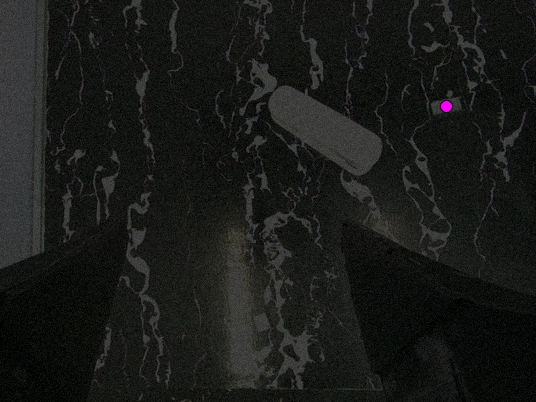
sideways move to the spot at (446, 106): 0.19 m right
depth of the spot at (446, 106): 0.34 m
